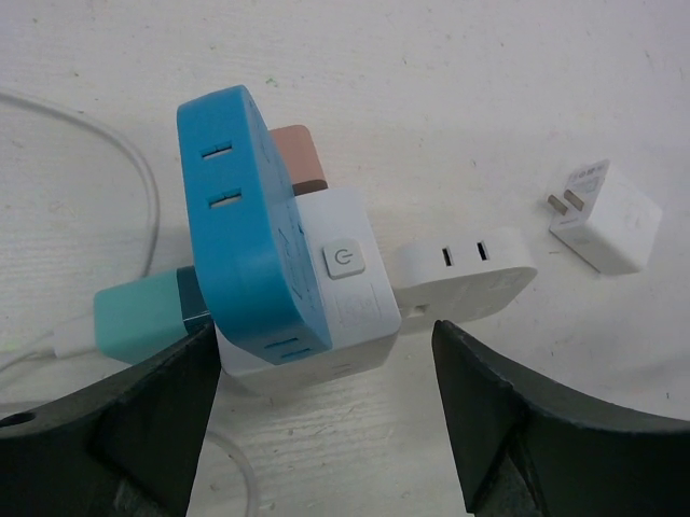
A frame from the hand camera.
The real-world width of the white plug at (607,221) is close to 7 centimeters.
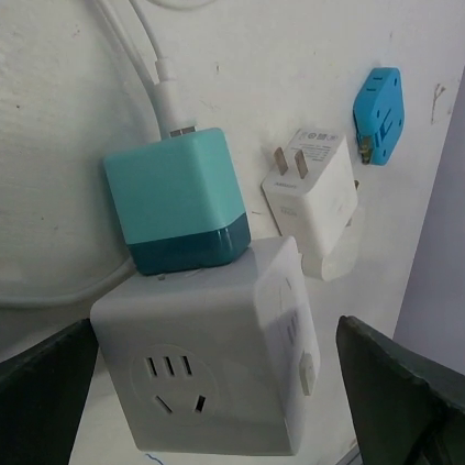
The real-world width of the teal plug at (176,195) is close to 4 centimeters.
